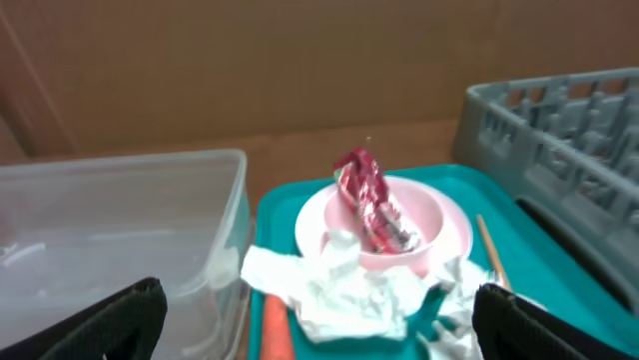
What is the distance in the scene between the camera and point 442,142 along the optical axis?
550 millimetres

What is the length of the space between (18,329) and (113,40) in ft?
1.50

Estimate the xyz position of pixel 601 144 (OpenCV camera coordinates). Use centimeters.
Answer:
(40.1, -5.3, 45.7)

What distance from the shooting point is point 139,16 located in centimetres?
49.5

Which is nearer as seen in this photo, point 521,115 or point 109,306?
point 109,306

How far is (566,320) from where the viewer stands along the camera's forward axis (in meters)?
0.27

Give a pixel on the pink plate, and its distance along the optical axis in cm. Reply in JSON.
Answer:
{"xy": [438, 216], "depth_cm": 31.9}

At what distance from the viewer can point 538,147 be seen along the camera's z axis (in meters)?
0.34

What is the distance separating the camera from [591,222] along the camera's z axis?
0.29m

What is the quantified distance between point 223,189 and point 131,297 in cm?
29.8

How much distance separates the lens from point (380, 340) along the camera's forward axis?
0.27 meters

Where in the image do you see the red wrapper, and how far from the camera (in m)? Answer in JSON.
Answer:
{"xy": [374, 204], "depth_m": 0.340}

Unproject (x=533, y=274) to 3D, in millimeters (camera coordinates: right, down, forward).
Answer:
(204, 89, 307)

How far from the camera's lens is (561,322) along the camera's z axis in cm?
6.9

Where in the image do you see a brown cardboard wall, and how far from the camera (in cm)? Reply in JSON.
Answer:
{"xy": [299, 60], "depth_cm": 54.8}

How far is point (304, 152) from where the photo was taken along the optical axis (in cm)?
55.4

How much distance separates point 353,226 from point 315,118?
31.6 cm

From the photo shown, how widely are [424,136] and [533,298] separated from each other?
339 millimetres

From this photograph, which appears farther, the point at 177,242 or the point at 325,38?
the point at 325,38

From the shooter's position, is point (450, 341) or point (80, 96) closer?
point (450, 341)
